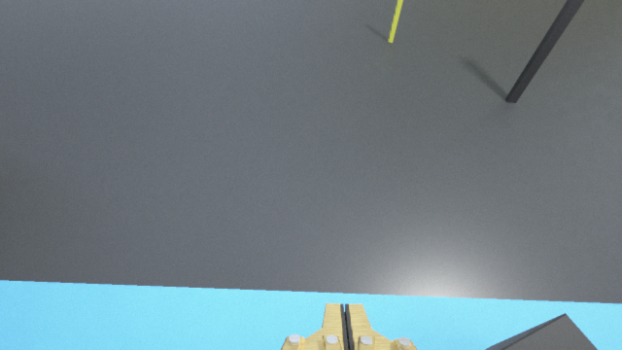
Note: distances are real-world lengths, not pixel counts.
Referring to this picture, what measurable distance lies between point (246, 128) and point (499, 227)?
136.2 centimetres

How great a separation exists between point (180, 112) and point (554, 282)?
6.591ft

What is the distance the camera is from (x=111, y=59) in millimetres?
2146

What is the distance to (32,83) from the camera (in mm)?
1936

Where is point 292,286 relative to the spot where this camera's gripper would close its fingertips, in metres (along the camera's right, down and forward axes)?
(-0.089, 0.356, 1.018)

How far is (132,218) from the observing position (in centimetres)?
133.5

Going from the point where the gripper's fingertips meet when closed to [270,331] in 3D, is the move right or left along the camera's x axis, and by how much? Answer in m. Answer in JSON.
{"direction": "left", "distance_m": 0.045}

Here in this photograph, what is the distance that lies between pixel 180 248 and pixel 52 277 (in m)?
0.460

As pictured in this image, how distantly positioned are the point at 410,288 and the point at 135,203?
1.237 meters

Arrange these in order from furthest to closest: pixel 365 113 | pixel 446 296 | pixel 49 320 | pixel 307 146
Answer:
pixel 365 113 > pixel 307 146 > pixel 446 296 > pixel 49 320

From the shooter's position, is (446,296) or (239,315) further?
(446,296)

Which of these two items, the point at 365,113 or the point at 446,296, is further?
the point at 365,113

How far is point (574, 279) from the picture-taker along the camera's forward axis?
1231mm

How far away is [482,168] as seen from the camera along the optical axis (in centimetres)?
160.7

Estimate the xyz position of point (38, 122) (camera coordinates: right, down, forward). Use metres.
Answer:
(-1.519, -0.290, 1.702)

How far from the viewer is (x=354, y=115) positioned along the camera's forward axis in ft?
6.078

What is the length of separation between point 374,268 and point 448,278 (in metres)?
0.293

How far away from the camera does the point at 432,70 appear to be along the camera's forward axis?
2.219 metres

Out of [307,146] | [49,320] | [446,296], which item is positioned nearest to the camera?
[49,320]

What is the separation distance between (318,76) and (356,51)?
1.560ft

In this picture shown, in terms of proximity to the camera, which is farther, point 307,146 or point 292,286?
point 307,146

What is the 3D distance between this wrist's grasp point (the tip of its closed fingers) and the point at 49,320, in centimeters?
21.3

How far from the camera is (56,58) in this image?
212.8 centimetres

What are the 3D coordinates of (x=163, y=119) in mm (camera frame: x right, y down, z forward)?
(-850, -323, 1763)

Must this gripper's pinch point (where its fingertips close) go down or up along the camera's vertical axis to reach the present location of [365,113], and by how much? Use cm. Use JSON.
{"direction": "up", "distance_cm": 44.8}

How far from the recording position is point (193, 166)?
1539 mm

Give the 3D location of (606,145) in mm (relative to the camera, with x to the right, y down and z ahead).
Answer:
(1709, -171, 1763)
